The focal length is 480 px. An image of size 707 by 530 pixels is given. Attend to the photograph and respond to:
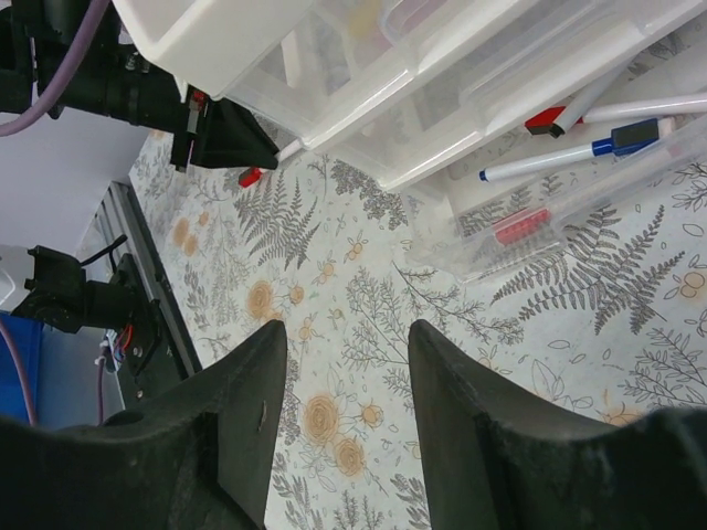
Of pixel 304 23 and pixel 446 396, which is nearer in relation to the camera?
pixel 446 396

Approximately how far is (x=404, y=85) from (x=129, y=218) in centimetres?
67.2

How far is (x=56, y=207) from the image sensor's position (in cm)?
84.5

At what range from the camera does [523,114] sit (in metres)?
0.255

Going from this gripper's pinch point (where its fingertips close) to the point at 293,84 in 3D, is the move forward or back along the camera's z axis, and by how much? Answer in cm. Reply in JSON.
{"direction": "forward", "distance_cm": 7.5}

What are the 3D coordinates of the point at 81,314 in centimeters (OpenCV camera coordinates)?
(-33.9, 6.1, 58.6)

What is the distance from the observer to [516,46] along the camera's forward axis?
0.721 feet

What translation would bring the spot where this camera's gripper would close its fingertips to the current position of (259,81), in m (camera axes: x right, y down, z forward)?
(-0.040, -0.102, 0.064)

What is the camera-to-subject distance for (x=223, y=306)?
526 mm

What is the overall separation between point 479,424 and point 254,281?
1.462 ft

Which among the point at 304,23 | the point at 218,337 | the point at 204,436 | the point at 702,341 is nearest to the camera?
the point at 204,436

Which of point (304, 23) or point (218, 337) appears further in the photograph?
point (218, 337)

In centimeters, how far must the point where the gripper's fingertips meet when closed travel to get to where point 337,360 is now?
25.3

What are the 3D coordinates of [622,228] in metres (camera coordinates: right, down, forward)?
(0.154, -0.021, 0.273)

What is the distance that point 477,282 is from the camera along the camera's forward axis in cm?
32.6

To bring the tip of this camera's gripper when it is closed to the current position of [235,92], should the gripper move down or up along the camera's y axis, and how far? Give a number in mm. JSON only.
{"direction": "up", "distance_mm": 97}

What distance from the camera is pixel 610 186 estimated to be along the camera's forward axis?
280mm

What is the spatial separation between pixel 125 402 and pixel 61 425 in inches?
9.28

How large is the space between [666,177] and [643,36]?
8.3 centimetres

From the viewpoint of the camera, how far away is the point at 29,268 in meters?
0.540

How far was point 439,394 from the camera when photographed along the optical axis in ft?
0.319

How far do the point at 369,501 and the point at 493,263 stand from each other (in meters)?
0.193

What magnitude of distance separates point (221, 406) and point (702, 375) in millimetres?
248

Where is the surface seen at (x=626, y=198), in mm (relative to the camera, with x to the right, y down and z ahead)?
(157, -38, 275)

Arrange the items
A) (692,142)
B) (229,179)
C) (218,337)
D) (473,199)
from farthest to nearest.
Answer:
(229,179)
(218,337)
(473,199)
(692,142)

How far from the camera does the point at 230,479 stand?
3.15 inches

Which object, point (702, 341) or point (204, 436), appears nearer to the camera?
point (204, 436)
